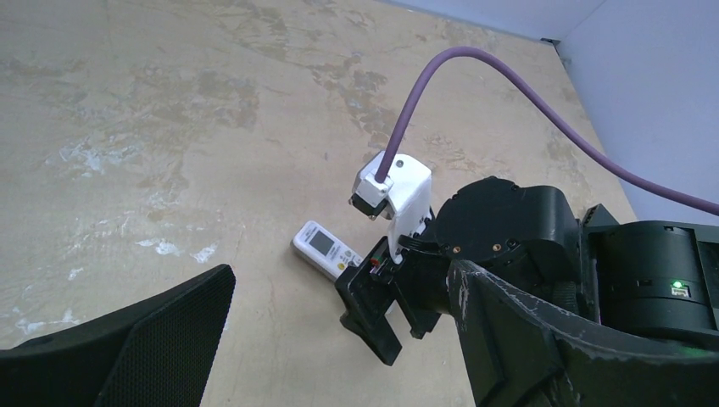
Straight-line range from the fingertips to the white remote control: 10.0 inches.
